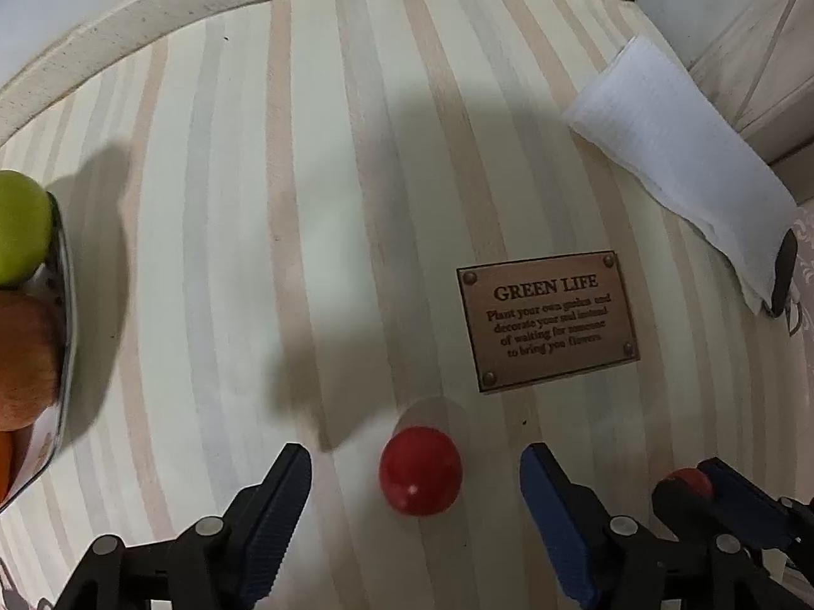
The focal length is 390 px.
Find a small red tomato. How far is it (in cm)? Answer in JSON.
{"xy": [419, 463], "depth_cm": 12.0}
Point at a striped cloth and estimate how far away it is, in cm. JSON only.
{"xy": [276, 185], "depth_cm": 14.6}
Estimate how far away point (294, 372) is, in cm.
14.1
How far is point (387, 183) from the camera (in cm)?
14.9
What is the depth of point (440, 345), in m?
0.144
